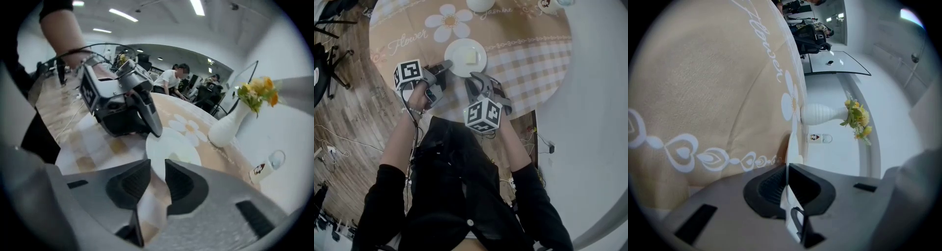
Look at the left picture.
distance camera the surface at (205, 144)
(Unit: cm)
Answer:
approx. 24.6 centimeters
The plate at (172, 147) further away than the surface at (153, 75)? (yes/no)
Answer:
no
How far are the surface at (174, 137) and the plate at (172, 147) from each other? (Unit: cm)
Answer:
approx. 3.6 centimeters
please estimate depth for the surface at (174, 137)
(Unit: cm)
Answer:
approx. 20.1 centimeters
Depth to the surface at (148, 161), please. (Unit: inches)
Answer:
approx. 3.8 inches
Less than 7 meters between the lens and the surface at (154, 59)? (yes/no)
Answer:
yes
